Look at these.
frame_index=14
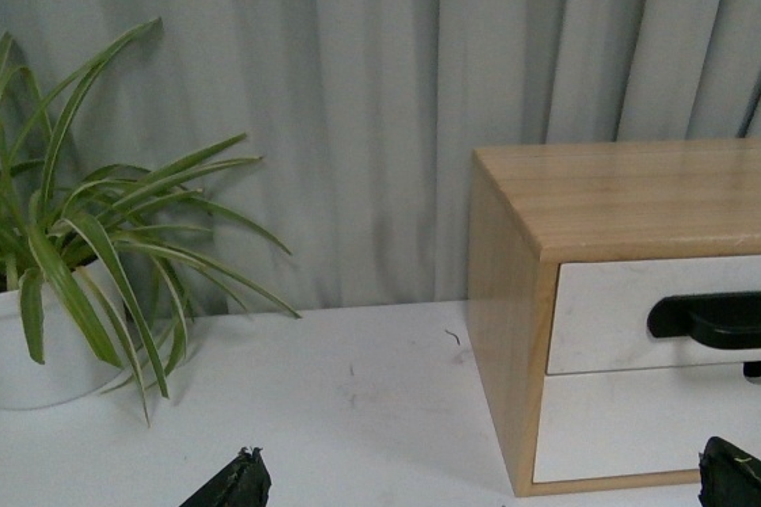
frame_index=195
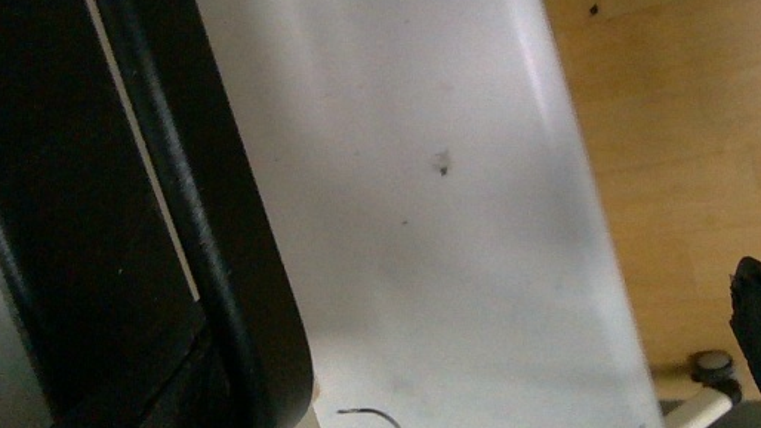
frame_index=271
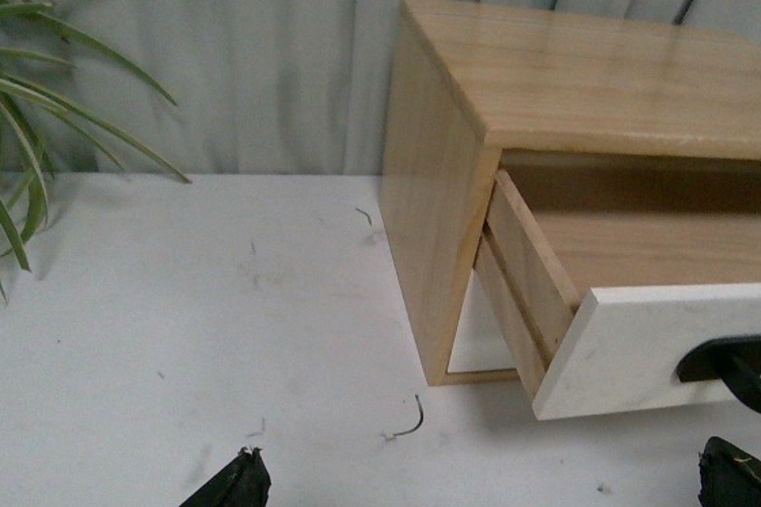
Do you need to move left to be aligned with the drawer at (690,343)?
no
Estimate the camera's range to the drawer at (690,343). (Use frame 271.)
around 23.5cm
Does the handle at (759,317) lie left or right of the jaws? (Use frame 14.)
right
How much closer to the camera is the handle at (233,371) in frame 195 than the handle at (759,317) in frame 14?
23.8cm
